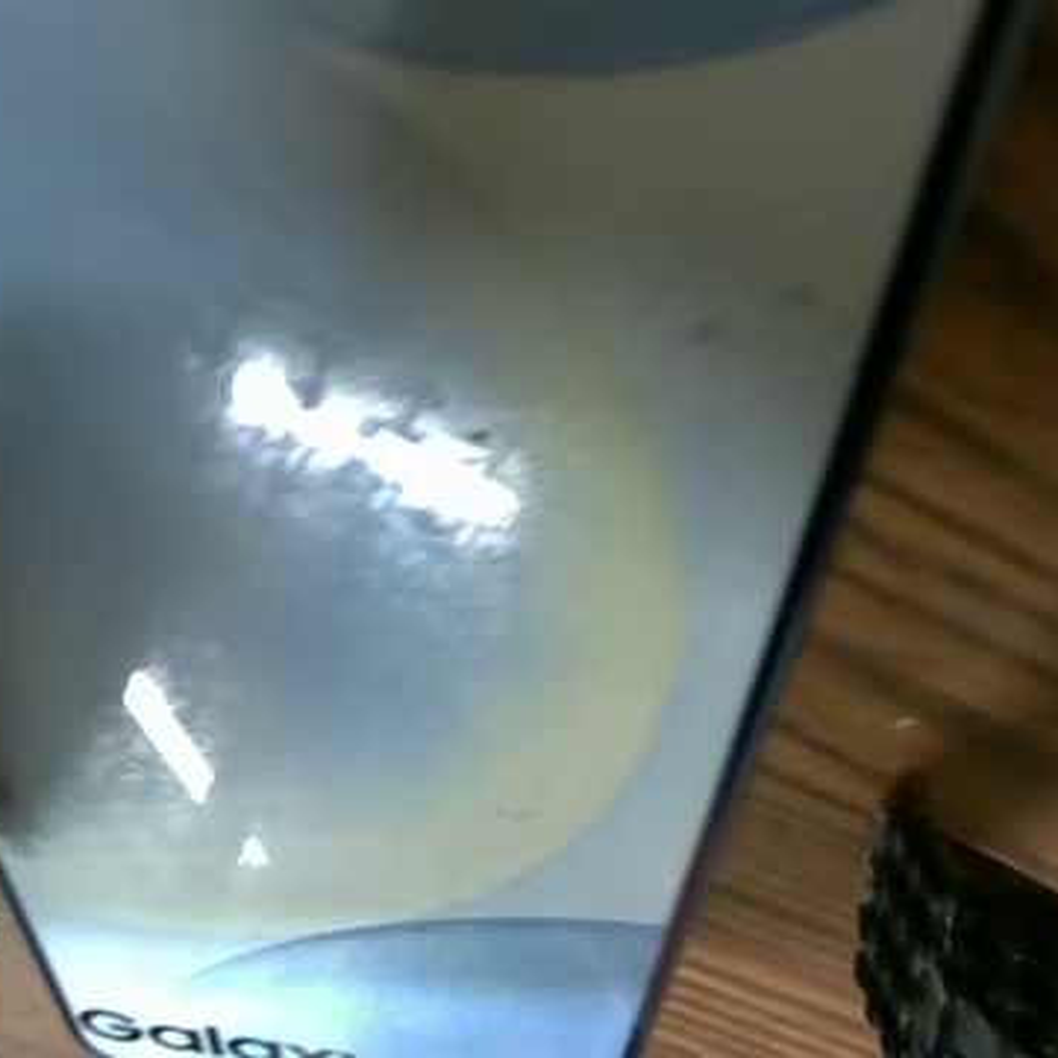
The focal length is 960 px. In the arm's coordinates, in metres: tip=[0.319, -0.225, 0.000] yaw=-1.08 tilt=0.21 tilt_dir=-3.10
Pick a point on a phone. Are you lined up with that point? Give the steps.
Phone: pixel (318, 324)
Where the gripper would land: (419, 867)
Offset right in the image: about -0.006 m
Offset up in the image: about 0.058 m
Image right, in the arm's axes = (cos(yaw), sin(yaw)) = (cos(-1.08), sin(-1.08)) = (0.471, -0.882)
Image up, in the arm's axes = (-sin(yaw), cos(yaw)) = (0.882, 0.471)
Move = offset right * image right + offset up * image up = -0.006 * (0.471, -0.882) + 0.058 * (0.882, 0.471) = (0.048, 0.033) m
New position = tip + move = (0.319, -0.225) + (0.048, 0.033) = (0.367, -0.192) m
Distance to move = sqrt(0.048^2 + 0.033^2) = 0.058 m
Lined up (within 0.02 m)? 0.058 >= 0.02, so no
